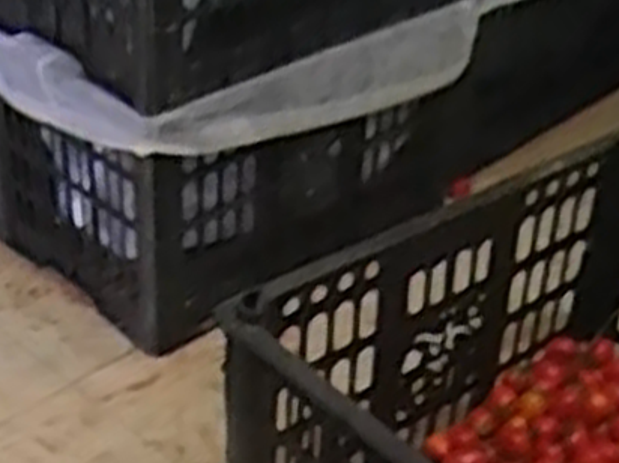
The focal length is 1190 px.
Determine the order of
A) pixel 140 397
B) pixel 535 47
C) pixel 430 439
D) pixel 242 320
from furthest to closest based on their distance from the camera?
pixel 535 47 → pixel 140 397 → pixel 430 439 → pixel 242 320

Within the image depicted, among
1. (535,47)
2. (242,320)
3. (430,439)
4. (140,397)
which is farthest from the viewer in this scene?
(535,47)

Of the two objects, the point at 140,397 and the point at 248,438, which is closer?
the point at 248,438

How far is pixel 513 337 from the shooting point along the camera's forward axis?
112.6 centimetres

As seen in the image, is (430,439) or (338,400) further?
(430,439)

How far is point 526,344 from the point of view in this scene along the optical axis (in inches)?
45.37

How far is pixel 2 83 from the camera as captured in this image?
1.231 metres

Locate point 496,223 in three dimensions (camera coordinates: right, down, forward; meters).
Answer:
(0.157, -0.006, 1.017)

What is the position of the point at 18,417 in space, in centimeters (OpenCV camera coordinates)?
(-28.8, 18.4, 115.8)

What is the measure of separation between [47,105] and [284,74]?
237mm

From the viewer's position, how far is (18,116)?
4.077 feet

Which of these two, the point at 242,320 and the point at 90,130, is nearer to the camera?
the point at 242,320

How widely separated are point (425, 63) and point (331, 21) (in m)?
0.138

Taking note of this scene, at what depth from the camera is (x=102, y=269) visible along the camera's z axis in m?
1.306

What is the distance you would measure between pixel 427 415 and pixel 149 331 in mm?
340

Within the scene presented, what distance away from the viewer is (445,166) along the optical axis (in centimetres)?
151.2

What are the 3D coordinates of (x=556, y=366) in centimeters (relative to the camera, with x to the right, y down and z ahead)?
(23.9, 13.1, 116.2)

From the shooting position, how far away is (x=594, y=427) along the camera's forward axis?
1.099 m

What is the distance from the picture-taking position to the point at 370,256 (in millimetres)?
932

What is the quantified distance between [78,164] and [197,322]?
0.209 meters

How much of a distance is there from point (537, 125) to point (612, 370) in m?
0.679

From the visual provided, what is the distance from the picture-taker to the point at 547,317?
1157mm

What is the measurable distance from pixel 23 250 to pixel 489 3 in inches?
24.81
